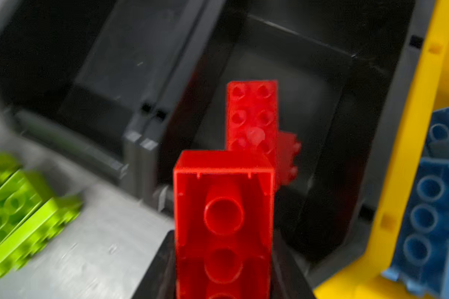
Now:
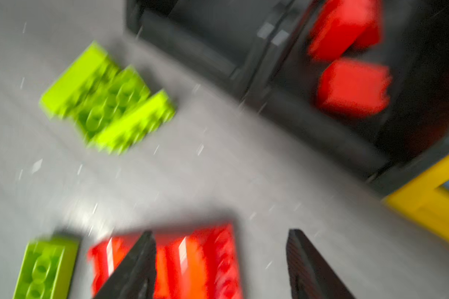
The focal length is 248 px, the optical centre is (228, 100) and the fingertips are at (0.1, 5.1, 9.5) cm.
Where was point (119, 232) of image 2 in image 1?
out of view
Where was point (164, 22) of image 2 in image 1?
[43, 121]
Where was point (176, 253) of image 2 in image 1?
out of view
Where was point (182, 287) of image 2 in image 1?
out of view
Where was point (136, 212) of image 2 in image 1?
out of view
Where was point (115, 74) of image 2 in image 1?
[7, 178]
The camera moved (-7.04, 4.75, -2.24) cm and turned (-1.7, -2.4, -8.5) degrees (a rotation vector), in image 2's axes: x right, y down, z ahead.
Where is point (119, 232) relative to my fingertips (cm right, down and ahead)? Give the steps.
Match in image 1: out of view, so can't triangulate
Depth ~ 21.5 cm
Right of the camera ~ -9.4 cm
Down from the camera ~ 10.7 cm
Offset = (right, down, depth) - fingertips = (-9.4, 10.7, 21.5) - (0.1, 5.1, 9.5) = (-9.5, 5.6, 12.0) cm
Between the fingers? no
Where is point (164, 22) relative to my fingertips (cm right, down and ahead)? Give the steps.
Match in image 1: (43, 121)
Lens distortion: small
Corrected for the turn = (43, 121) rotated by (1.7, 2.4, 8.5) degrees = (58, 87)
Parallax in x = 58 - 164 = -106 px
Pixels from centre = 58 - 228 = -170 px
Depth = (focal length * move right - pixels from centre * move ahead) / parallax = (248 * (-7.04) - (-170) * (-2.24)) / (-106) = (-1745.92 - 380.8) / (-106) = -2126.72 / (-106) = 20.1 cm
Right of the camera ~ -5.1 cm
Down from the camera ~ -5.9 cm
Offset = (right, down, depth) - fingertips = (-5.1, -5.9, 20.1) - (0.1, 5.1, 9.5) = (-5.2, -11.0, 10.6) cm
Between the fingers? no
